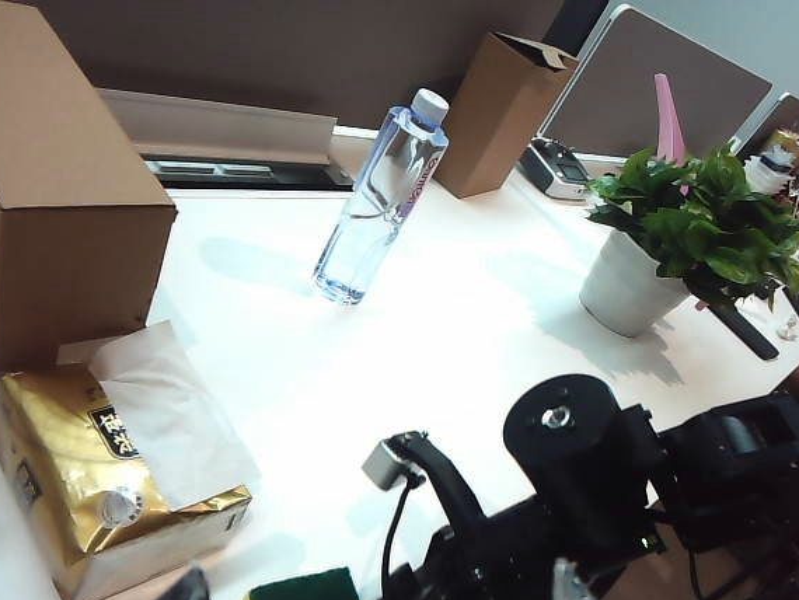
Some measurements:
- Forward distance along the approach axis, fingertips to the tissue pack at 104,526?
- 183 mm
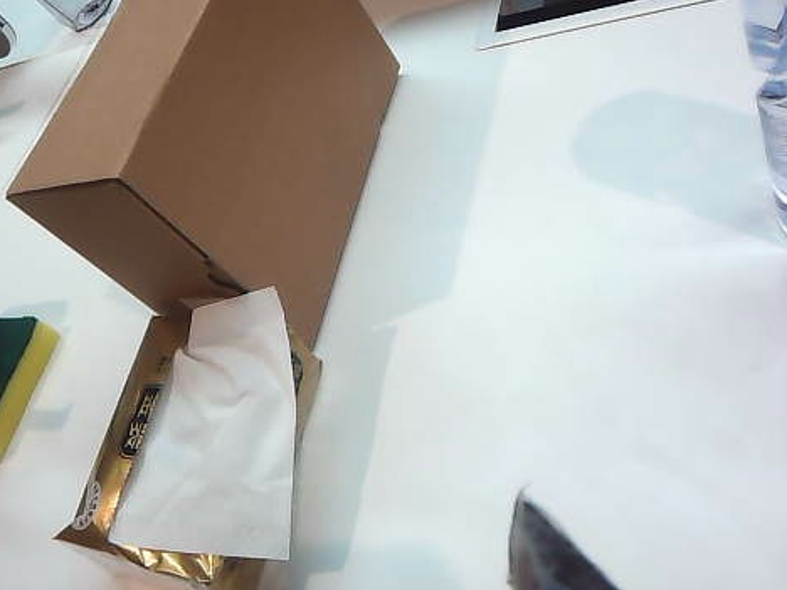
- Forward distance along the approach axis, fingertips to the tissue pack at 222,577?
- 153 mm
